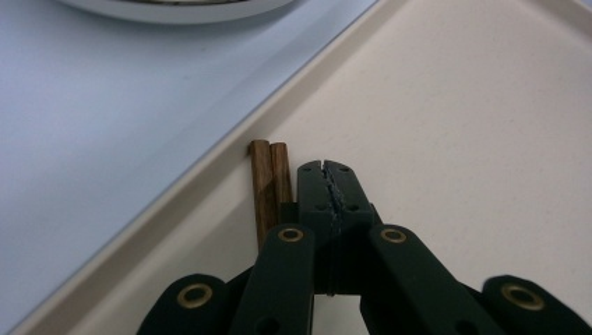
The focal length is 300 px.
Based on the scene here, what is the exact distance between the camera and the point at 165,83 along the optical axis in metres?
0.130

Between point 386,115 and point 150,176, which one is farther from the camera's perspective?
point 386,115

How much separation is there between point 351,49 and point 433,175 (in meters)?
0.070

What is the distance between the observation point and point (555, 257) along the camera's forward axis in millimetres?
126

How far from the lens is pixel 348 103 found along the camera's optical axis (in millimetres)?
138

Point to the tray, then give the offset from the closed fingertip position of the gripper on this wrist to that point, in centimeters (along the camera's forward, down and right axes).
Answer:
(453, 105), offset (3.4, -3.8, 6.7)

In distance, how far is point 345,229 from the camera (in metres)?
0.075

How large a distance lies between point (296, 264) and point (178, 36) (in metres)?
0.125

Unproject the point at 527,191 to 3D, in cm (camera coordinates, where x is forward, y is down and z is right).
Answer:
(13.6, 1.1, 10.5)

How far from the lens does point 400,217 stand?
122mm

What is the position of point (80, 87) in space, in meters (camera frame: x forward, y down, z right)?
(0.123, -0.033, -0.088)

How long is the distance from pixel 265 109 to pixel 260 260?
2.86 inches

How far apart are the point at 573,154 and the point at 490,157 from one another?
47 millimetres

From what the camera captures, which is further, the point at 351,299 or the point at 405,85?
the point at 405,85

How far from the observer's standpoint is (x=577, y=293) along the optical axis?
0.400 feet

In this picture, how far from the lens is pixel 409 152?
134mm

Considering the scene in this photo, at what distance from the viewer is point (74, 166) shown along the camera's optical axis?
0.111 metres

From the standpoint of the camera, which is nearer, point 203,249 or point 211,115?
point 203,249
